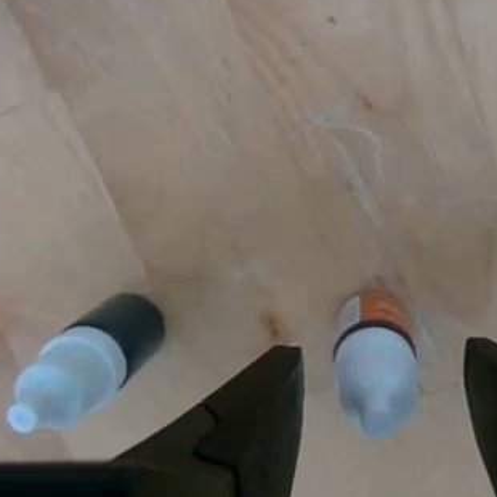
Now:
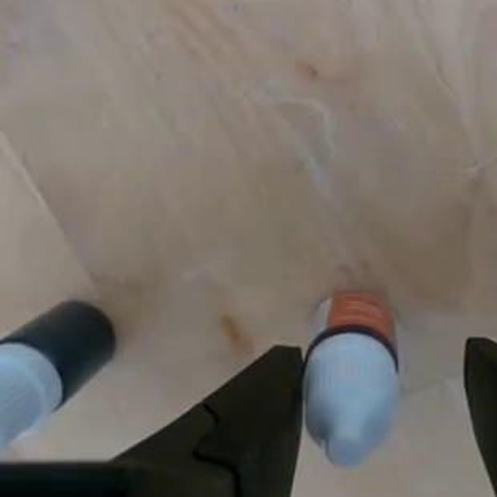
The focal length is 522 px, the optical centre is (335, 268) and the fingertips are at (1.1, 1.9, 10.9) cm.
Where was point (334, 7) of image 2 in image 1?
[392, 49]
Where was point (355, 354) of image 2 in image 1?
[381, 345]
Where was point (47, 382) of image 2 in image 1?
[116, 362]
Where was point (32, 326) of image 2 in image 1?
[98, 312]
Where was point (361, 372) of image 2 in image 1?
[386, 361]
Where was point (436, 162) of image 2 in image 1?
[469, 189]
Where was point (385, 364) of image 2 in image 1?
[406, 355]
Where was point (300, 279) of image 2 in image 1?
[338, 282]
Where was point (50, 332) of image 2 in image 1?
[114, 319]
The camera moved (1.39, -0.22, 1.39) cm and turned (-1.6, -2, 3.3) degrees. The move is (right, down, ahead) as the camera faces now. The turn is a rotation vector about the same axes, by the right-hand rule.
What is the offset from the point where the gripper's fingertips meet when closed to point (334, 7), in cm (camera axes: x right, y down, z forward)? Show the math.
Same point in image 1: (392, 49)
Lens distortion: small
With the camera's turn undone = (392, 49) rotated by (1.6, 2, -3.3) degrees = (398, 27)
Shift in x = 398 − 334 = 64 px
Pixels from centre = 398 − 335 = 63 px
Depth = (focal length × move right − pixels from centre × move ahead) ÷ shift = (522 × 1.39 − 63 × 1.39) ÷ 64 = (725.58 − 87.57) ÷ 64 = 638.01 ÷ 64 = 10.0 cm
Right of the camera = (x − centre x) × depth ÷ focal length = (334 − 335) × 10.0 ÷ 522 = 0.0 cm
Down from the camera = (y − centre y) × depth ÷ focal length = (7 − 268) × 10.0 ÷ 522 = -5.0 cm
From the fingertips = (right, down, depth) − fingertips = (0.0, -5.0, 10.0) − (1.1, 1.9, 10.9) = (-1.1, -6.9, -0.9) cm
Would the fingertips close on that exact spot? no
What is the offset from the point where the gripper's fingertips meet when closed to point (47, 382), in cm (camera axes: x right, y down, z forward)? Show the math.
Same point in image 1: (116, 362)
Lens distortion: small
With the camera's turn undone = (116, 362) rotated by (1.6, 2, -3.3) degrees = (143, 358)
Shift in x = 143 − 47 = 96 px
Pixels from centre = 143 − 335 = -192 px
Depth = (focal length × move right − pixels from centre × move ahead) ÷ shift = (522 × 1.39 − (-192) × 1.39) ÷ 96 = (725.58 − (-266.88)) ÷ 96 = 992.46 ÷ 96 = 10.3 cm
Right of the camera = (x − centre x) × depth ÷ focal length = (47 − 335) × 10.3 ÷ 522 = -5.7 cm
Down from the camera = (y − centre y) × depth ÷ focal length = (382 − 268) × 10.3 ÷ 522 = 2.2 cm
From the fingertips = (right, down, depth) − fingertips = (-5.7, 2.2, 10.3) − (1.1, 1.9, 10.9) = (-6.8, 0.3, -0.6) cm
Would the fingertips close on that exact spot? no
